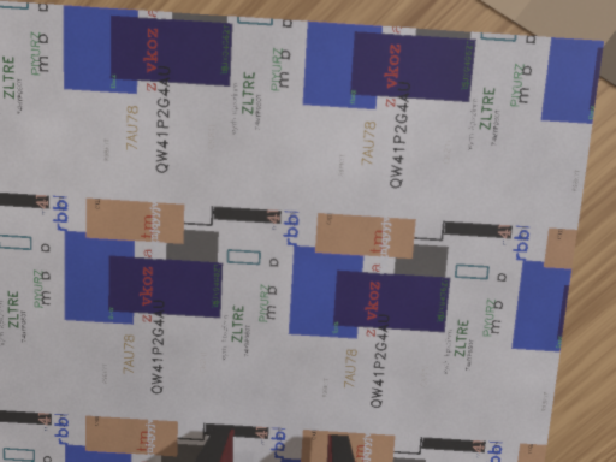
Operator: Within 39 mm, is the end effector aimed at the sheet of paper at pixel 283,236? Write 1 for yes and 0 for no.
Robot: 0
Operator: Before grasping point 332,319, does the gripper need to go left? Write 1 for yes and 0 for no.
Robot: 0
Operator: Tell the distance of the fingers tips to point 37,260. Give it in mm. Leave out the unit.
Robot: 108
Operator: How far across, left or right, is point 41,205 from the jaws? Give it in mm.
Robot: 84 to the left
